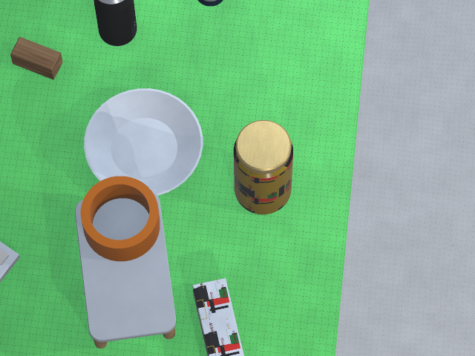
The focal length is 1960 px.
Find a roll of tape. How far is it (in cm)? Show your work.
Position in the image: (111, 193)
Edges: (113, 176), (127, 260)
Apparent size = √((127 − 113)² + (260 − 176)²) = 85 px
Real size ≈ 10.9 cm
Depth = focal length × real size / apparent size = 1960 × 10.9 / 85 = 251.3 cm
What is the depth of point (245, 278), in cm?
256.7
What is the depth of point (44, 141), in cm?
264.4
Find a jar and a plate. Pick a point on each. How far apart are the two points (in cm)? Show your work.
Jar: at (263, 167), depth ≈ 246.2 cm
Plate: at (144, 139), depth ≈ 263.9 cm
Offset across the image ≈ 16.2 cm
Depth offset = 263.9 − 246.2 = 17.7 cm
Distance = √(offset across the image² + depth offset²) = √(16.2² + 17.7²) = 24.0 cm
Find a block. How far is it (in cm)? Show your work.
Position in the image: (36, 58)
Edges: (13, 49), (59, 67)
Apparent size = √((59 − 13)² + (67 − 49)²) = 49 px
Real size ≈ 6.7 cm
Depth = focal length × real size / apparent size = 1960 × 6.7 / 49 = 268.0 cm
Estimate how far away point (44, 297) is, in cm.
255.9
